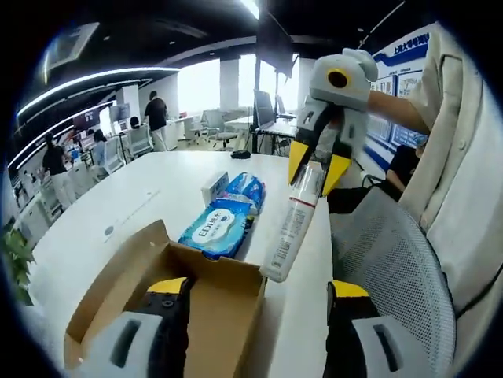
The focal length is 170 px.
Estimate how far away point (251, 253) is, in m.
0.327
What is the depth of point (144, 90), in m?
3.586
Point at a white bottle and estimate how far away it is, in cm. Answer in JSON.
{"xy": [284, 250], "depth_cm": 14.8}
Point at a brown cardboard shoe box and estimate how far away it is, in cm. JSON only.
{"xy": [228, 290], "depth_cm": 25.2}
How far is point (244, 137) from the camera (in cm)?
231.5
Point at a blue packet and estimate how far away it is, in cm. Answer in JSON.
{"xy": [217, 232], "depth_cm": 31.2}
